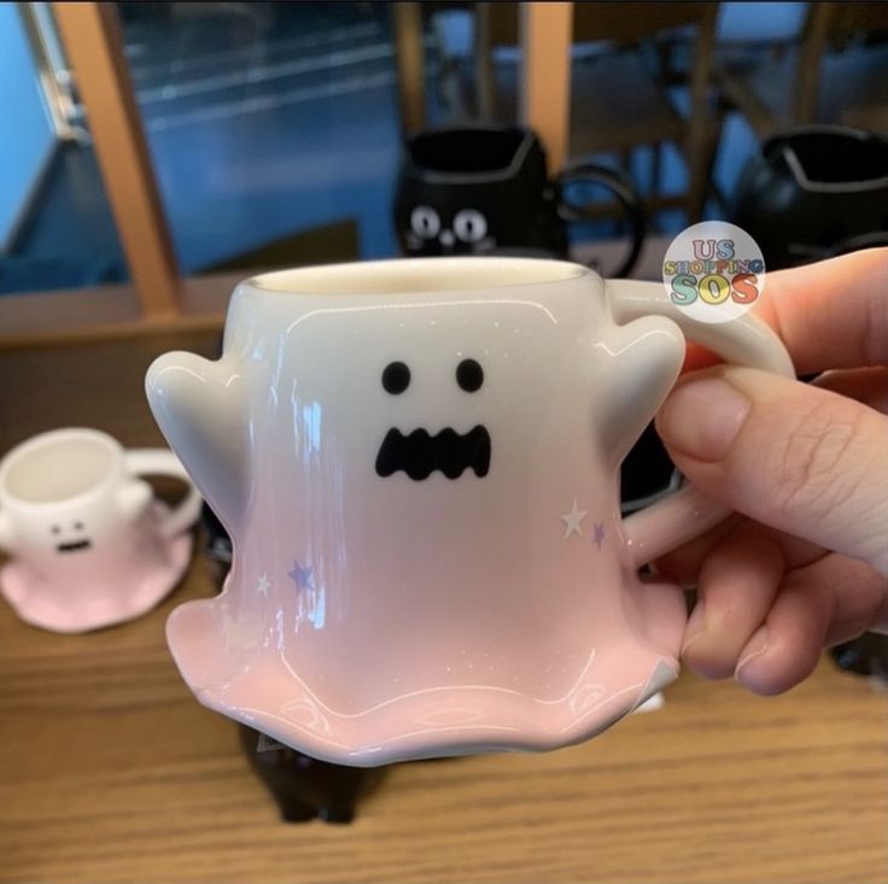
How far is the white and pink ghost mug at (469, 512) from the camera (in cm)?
24.5
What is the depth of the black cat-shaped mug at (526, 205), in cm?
57.1
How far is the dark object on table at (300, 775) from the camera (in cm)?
41.9
